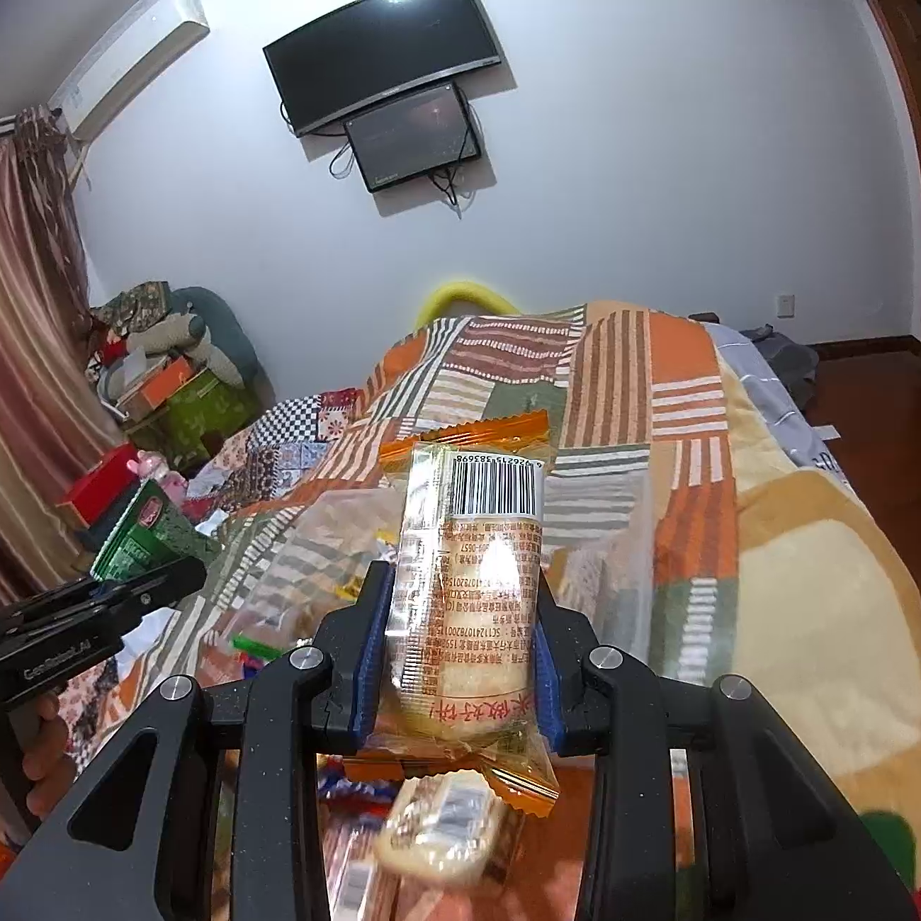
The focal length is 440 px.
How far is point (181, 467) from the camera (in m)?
1.478
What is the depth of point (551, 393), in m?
0.602
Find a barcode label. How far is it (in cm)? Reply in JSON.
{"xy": [489, 484], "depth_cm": 11.1}
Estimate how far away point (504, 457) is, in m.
0.112
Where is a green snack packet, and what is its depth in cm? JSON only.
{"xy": [150, 535], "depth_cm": 17.4}
